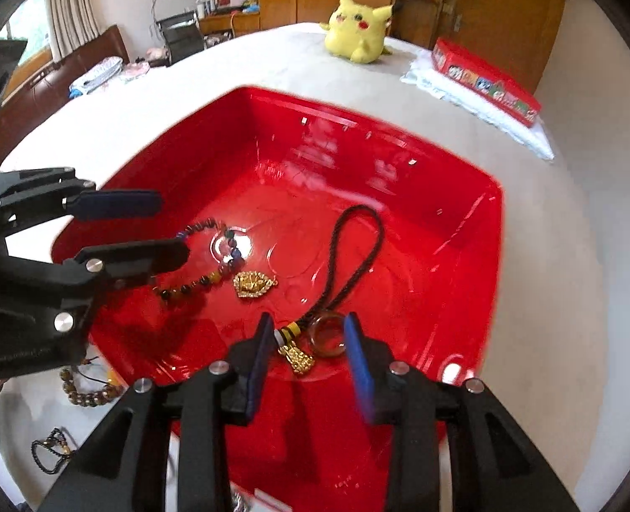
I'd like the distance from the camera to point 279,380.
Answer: ~14.5 centimeters
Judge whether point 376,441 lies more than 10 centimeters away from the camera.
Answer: yes
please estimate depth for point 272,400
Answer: ~13.8 centimeters
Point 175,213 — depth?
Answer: ~20.1 centimeters
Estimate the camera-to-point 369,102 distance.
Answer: ~32.0 centimeters
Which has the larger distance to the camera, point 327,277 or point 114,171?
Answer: point 114,171
